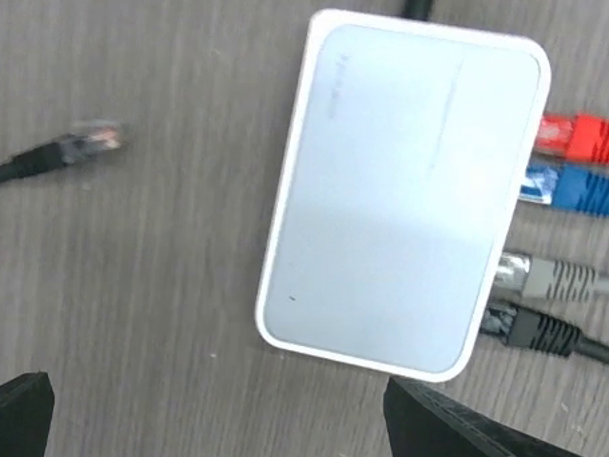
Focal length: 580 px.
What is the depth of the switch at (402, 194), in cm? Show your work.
Actual size ~ 6.9 cm
Endpoints: (282, 171), (512, 216)
Apparent size = sqrt((512 - 282)**2 + (216 - 171)**2) = 234 px
Depth = focal length * actual size / apparent size = 580 * 6.9 / 234 = 17.1 cm
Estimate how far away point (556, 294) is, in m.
0.182
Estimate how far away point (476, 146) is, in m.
0.168
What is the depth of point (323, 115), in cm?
17.2
